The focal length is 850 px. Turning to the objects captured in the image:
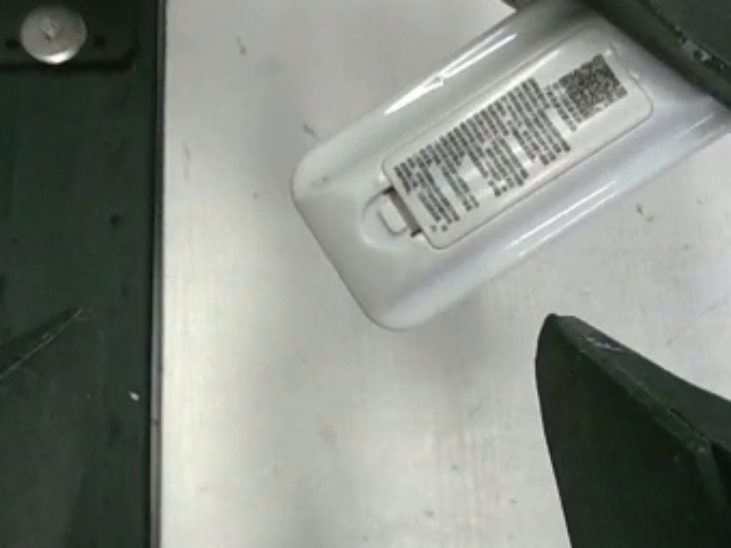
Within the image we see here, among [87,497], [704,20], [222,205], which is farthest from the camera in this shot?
[222,205]

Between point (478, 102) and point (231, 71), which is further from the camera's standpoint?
point (231, 71)

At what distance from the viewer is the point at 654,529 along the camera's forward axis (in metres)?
0.102

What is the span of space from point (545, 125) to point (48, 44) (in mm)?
278

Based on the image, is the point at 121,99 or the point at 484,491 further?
the point at 121,99

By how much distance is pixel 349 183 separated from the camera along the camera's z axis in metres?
0.187

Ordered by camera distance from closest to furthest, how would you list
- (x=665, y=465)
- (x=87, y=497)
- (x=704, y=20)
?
(x=665, y=465)
(x=704, y=20)
(x=87, y=497)

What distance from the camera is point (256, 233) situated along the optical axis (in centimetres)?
36.9

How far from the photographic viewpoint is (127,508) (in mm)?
334

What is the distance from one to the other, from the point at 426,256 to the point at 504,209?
0.064 ft

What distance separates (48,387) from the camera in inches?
4.85

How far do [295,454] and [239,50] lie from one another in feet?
0.612

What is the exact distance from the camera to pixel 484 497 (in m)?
0.346

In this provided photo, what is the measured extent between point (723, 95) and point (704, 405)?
9.3 cm

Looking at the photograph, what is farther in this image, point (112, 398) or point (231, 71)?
point (231, 71)

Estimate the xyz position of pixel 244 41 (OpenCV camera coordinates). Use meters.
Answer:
(-0.057, -0.110, 0.393)

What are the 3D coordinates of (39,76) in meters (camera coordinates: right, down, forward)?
(-0.150, -0.091, 0.379)

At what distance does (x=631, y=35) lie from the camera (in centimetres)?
17.8

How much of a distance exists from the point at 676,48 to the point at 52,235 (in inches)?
10.86

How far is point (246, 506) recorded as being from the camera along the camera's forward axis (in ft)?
1.111

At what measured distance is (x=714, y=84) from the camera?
17.2 centimetres

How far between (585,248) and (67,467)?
0.939ft

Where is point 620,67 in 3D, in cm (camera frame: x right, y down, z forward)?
(5.4, -4.4, 18.0)
